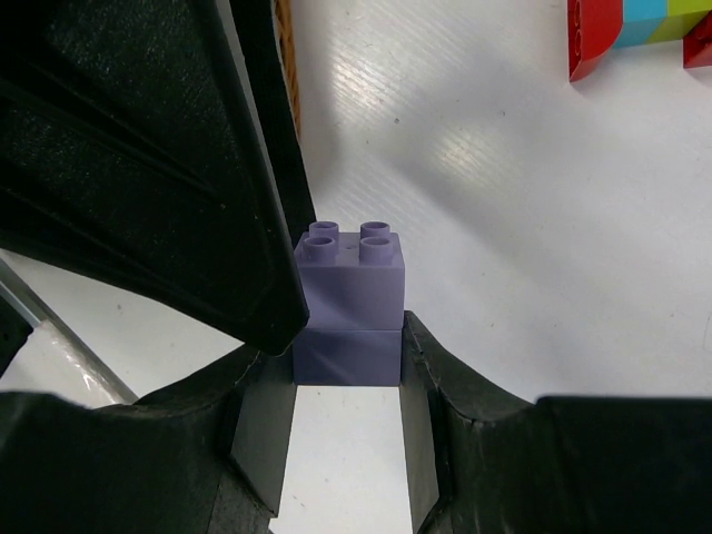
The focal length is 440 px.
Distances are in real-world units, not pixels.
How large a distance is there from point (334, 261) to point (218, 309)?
0.133ft

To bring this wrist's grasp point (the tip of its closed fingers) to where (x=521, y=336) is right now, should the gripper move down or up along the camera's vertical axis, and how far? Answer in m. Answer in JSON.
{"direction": "down", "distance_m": 0.025}

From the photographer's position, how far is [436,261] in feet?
0.90

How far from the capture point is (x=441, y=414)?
66mm

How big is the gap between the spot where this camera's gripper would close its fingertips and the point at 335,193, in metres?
0.15

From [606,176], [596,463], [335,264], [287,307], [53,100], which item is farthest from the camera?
[606,176]

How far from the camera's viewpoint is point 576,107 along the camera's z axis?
249 mm

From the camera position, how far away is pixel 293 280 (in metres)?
0.09

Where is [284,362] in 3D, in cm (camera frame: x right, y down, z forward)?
(-2.1, 2.6, 11.6)

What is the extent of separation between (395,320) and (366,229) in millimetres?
30

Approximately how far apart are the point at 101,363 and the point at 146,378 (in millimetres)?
44

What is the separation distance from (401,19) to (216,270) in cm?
24.9

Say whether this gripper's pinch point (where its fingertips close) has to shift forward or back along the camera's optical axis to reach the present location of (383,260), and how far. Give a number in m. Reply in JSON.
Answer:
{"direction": "back", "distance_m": 0.030}

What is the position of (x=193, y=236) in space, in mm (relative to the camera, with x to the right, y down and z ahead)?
(-31, -5, 80)

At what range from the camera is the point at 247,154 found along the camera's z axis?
75 mm

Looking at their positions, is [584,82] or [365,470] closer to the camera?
[584,82]

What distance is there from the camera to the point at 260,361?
0.10 metres

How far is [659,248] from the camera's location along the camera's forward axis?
242 millimetres

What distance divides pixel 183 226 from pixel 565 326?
0.24 m

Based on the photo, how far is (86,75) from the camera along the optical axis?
6.8 cm

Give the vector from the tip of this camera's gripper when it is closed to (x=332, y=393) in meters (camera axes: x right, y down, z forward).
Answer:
(-0.017, 0.069, 0.146)

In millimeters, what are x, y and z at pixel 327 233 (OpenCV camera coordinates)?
(-12, -10, 137)

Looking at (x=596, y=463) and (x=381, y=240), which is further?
(x=381, y=240)

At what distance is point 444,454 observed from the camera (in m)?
0.06

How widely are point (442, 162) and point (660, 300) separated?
147 millimetres

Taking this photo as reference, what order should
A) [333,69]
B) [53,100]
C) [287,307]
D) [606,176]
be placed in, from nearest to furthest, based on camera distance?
1. [53,100]
2. [287,307]
3. [606,176]
4. [333,69]
